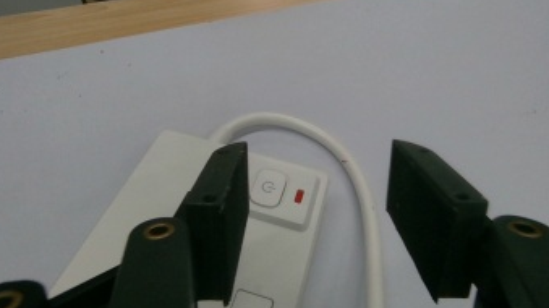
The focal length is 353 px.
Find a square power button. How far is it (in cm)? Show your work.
Position in the image: (268, 184)
Edge pixels: (256, 183), (282, 194)
Size in the image = sqrt((282 - 256)^2 + (194 - 183)^2) = 28 px
True size ≈ 1.3 cm
Distance from the camera = focal length * true size / size in the image = 353 * 1.3 / 28 = 16.4 cm
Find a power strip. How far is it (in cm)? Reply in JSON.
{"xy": [272, 237], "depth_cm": 14.2}
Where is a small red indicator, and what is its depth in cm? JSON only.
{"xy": [299, 195], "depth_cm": 15.3}
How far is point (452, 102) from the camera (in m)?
0.237
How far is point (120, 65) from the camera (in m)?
0.239
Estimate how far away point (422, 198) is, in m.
0.083
